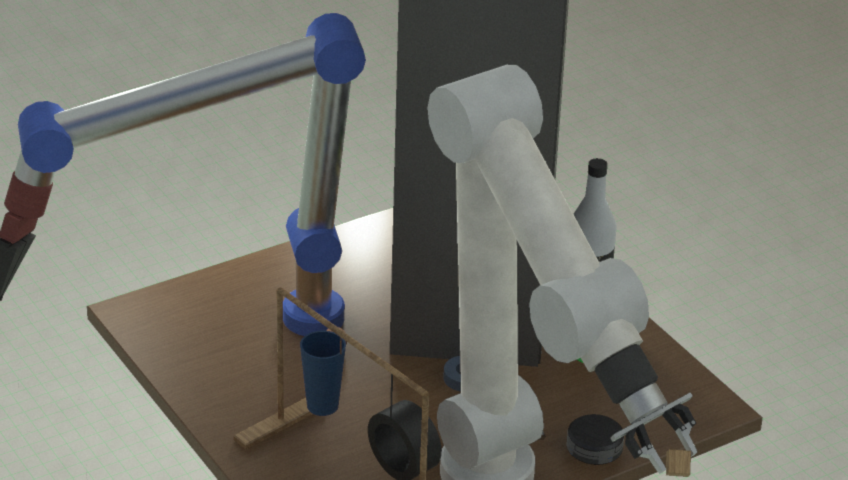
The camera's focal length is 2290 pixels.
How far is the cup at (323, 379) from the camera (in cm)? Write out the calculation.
Actual size ~ 12.3 cm
Endpoints: (323, 331), (323, 415)
Apparent size = 415 - 331 = 84 px
Distance = focal length * actual size / apparent size = 2290 * 12.3 / 84 = 335.3 cm
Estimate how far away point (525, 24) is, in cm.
328.2
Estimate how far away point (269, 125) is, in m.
5.74
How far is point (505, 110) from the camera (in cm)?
305.8
